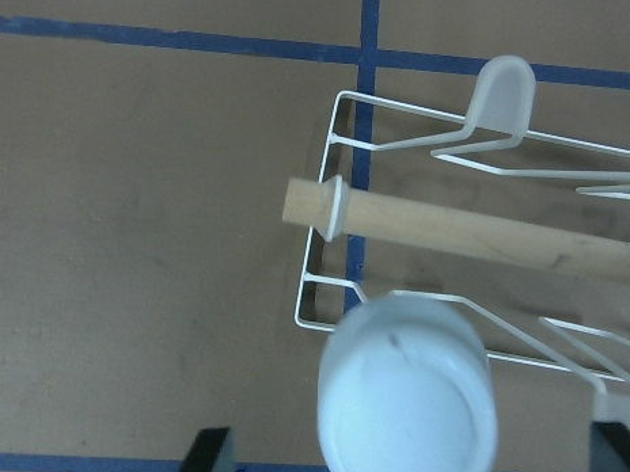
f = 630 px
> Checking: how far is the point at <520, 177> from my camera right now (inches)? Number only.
14.1
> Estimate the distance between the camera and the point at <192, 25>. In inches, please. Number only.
13.9
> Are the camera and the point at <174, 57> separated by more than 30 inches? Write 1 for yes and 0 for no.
0
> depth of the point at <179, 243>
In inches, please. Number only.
14.1
